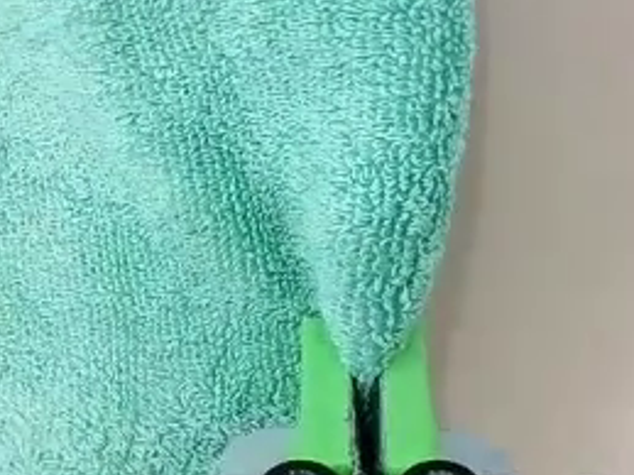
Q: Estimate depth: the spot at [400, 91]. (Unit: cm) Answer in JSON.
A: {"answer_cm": 12.4}
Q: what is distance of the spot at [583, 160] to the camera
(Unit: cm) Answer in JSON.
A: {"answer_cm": 17.8}
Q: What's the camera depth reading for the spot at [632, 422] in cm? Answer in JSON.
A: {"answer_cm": 19.0}
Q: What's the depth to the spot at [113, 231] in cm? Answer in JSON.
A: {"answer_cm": 14.5}
